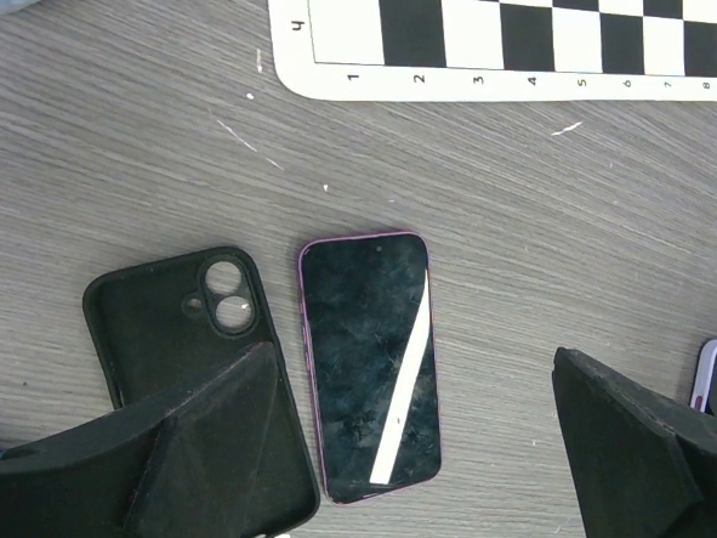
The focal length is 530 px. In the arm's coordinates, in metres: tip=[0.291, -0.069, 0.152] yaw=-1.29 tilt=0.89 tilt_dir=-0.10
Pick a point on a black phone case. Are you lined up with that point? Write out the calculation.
Black phone case: pixel (159, 343)
Spot straight below the gripper: (308, 312)
Offset right in the picture ≈ -0.070 m
Offset up in the picture ≈ -0.011 m
Picture right, in the arm's axes = (cos(yaw), sin(yaw)) = (cos(-1.29), sin(-1.29)) = (0.277, -0.961)
Picture up, in the arm's axes = (-sin(yaw), cos(yaw)) = (0.961, 0.277)
Move = offset right * picture right + offset up * picture up = -0.070 * (0.277, -0.961) + (-0.011) * (0.961, 0.277) = (-0.030, 0.064) m
Target = tip + move = (0.291, -0.069) + (-0.030, 0.064) = (0.261, -0.005) m
Length of the move = sqrt((-0.030)^2 + 0.064^2) = 0.071 m
Lined up (within 0.02 m)? 0.071 >= 0.02, so no
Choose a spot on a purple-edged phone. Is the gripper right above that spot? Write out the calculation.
Purple-edged phone: pixel (363, 272)
Spot straight below the gripper: (308, 312)
Offset right in the picture ≈ 0.030 m
Offset up in the picture ≈ 0.021 m
Picture right, in the arm's axes = (cos(yaw), sin(yaw)) = (cos(-1.29), sin(-1.29)) = (0.277, -0.961)
Picture up, in the arm's axes = (-sin(yaw), cos(yaw)) = (0.961, 0.277)
Move = offset right * picture right + offset up * picture up = 0.030 * (0.277, -0.961) + 0.021 * (0.961, 0.277) = (0.028, -0.023) m
Target = tip + move = (0.291, -0.069) + (0.028, -0.023) = (0.319, -0.092) m
Length of the move = sqrt(0.028^2 + (-0.023)^2) = 0.036 m
Lined up (within 0.02 m)? 0.036 >= 0.02, so no
